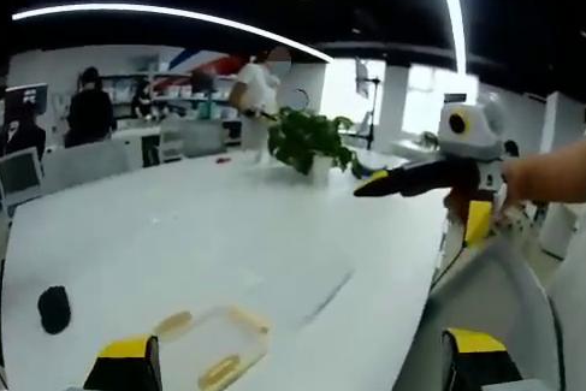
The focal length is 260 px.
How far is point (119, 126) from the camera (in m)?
3.520
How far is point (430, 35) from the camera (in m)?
3.317
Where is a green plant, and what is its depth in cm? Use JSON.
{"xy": [302, 136], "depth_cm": 88.6}
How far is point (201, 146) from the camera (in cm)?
258.9
